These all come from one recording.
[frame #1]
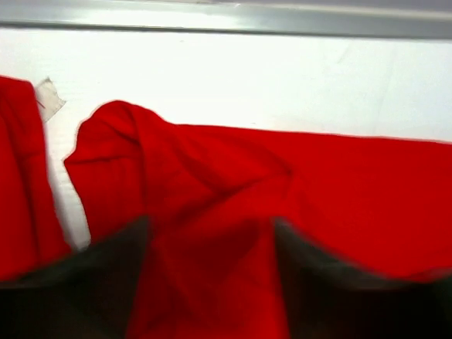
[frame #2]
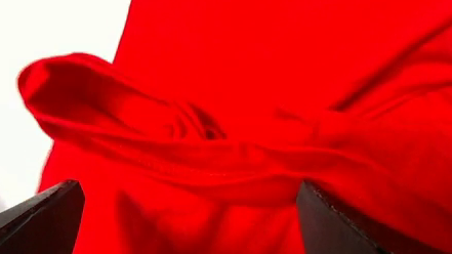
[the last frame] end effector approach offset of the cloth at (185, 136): 2.3 centimeters.
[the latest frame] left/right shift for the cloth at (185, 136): Left by 0.2 centimeters.
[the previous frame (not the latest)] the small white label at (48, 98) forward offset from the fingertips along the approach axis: 9.7 centimeters.
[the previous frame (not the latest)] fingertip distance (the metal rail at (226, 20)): 17.7 centimeters.
